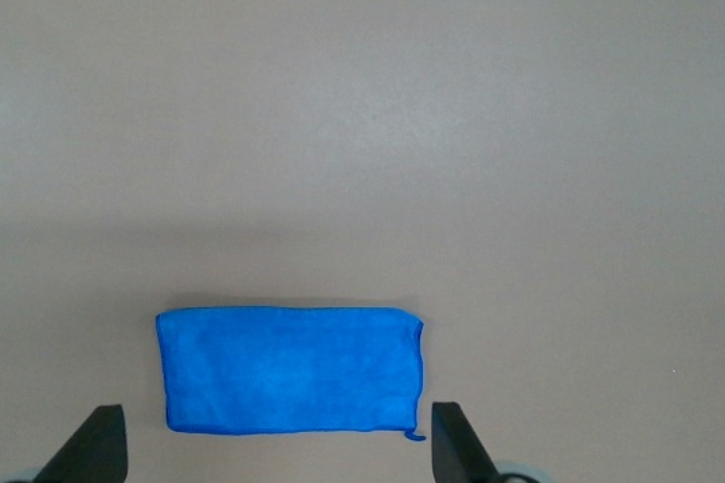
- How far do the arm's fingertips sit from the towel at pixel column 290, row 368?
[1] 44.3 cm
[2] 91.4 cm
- 1
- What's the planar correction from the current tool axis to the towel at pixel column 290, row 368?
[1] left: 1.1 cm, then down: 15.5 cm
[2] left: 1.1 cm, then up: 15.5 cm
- 1
